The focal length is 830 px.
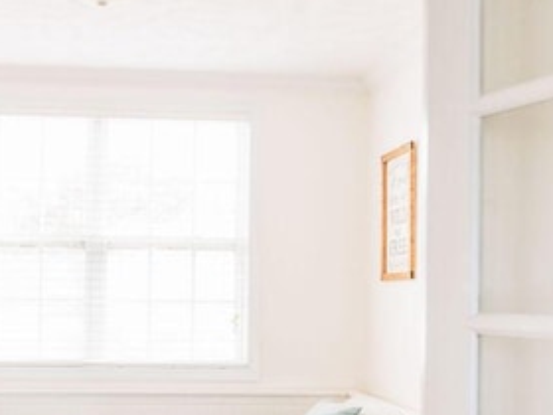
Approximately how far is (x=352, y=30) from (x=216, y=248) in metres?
1.33

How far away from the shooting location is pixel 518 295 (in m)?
1.28

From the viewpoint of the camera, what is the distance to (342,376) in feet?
14.6

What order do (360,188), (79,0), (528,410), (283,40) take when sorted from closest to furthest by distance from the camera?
1. (528,410)
2. (79,0)
3. (283,40)
4. (360,188)

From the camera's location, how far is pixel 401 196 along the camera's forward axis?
4.05 meters

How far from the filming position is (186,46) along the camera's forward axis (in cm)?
389

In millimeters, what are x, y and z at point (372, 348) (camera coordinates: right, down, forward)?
(491, 737, 4404)

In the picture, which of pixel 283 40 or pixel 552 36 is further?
pixel 283 40

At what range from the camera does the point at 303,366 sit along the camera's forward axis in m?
4.42

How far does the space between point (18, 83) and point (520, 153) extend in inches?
134

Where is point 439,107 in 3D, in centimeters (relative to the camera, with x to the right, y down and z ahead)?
(26, -16, 141)

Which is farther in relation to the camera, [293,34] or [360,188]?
[360,188]

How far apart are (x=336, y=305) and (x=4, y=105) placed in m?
2.03

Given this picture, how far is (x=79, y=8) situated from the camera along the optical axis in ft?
11.0

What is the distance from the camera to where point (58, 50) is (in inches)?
154

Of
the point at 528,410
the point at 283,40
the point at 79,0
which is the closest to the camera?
the point at 528,410

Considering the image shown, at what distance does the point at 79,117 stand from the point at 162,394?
59.0 inches

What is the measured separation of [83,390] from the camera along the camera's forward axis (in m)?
4.11

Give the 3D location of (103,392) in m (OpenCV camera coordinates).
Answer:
(-0.88, 0.94, 4.12)

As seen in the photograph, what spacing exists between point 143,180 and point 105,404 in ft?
3.88

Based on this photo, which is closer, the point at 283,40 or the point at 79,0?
the point at 79,0

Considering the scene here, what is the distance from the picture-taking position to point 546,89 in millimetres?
1233

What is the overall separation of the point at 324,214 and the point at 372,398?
3.28 ft
